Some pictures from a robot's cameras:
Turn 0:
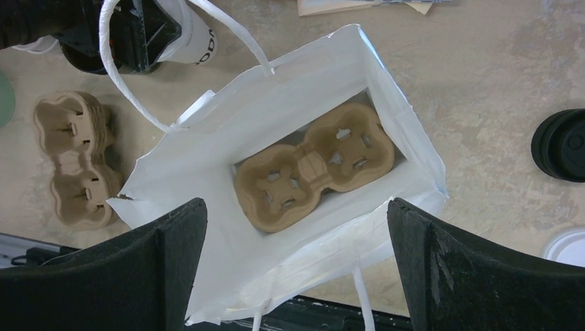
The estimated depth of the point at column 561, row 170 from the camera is 14.1 inches.
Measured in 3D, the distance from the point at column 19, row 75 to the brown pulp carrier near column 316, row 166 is 22.4 inches.
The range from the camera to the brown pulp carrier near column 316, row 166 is 16.2 inches.
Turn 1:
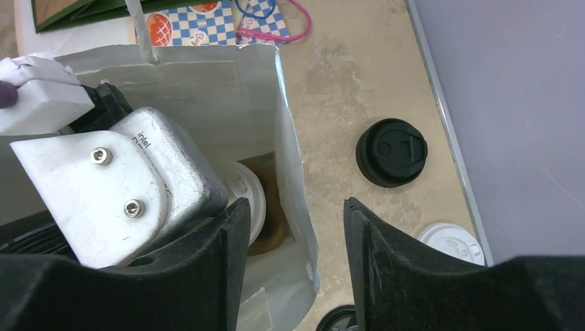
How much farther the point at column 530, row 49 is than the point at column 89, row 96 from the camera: 9.1 inches.
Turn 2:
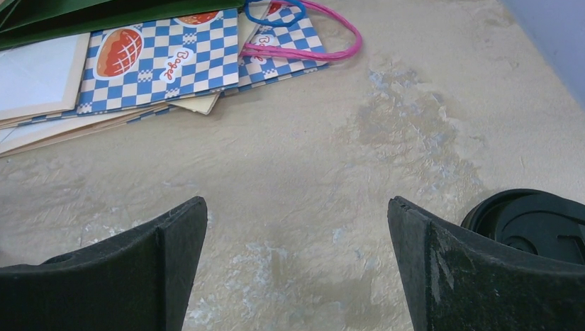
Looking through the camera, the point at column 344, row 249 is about 7.7 inches away.
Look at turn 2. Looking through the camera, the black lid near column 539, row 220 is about 6.8 inches away.
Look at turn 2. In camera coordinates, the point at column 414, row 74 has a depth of 10.4 inches.
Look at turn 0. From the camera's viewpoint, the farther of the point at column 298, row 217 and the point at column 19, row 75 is the point at column 19, row 75.
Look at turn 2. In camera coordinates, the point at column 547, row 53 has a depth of 11.5 inches.
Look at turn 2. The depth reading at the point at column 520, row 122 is 9.3 inches.
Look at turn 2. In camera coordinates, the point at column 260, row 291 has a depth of 7.3 inches.
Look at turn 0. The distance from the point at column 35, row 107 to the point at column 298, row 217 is 17.1 inches.
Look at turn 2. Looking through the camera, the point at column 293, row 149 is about 9.1 inches away.
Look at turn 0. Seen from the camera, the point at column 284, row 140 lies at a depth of 17.3 inches.
